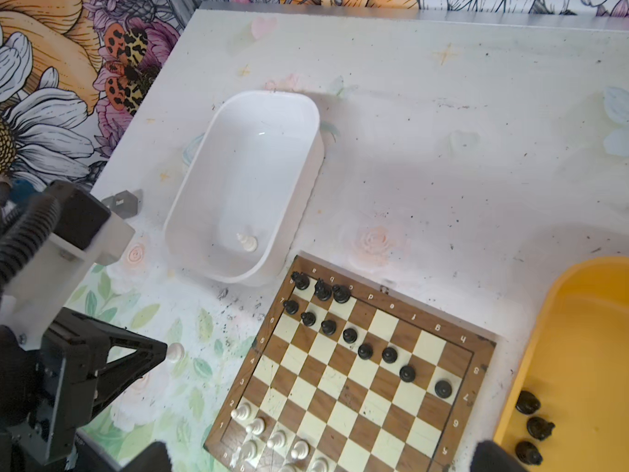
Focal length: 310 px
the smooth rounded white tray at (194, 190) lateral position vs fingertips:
6.7 inches left
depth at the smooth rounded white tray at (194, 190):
16.9 inches
